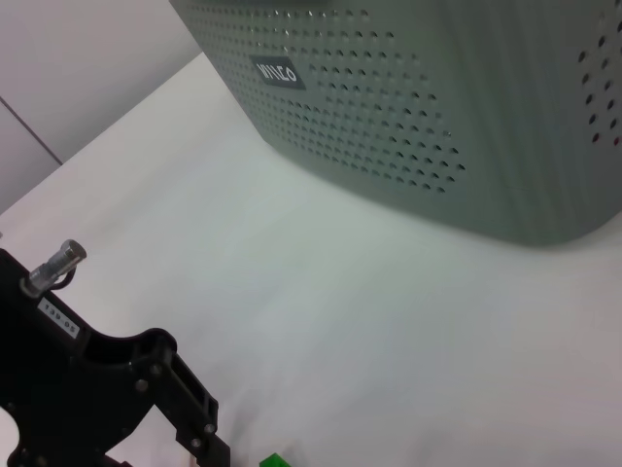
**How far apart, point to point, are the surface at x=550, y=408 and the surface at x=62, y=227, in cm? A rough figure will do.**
Just about 53 centimetres.

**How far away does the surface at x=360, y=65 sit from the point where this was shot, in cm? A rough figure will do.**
That's 28 centimetres.

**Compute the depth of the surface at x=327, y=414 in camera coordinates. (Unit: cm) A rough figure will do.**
About 29 centimetres.

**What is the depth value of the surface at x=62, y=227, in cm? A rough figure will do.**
It's about 62 centimetres away.

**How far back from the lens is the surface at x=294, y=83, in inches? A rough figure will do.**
Somewhere near 14 inches.

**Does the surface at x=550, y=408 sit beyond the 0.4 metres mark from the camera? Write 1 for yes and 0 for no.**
0

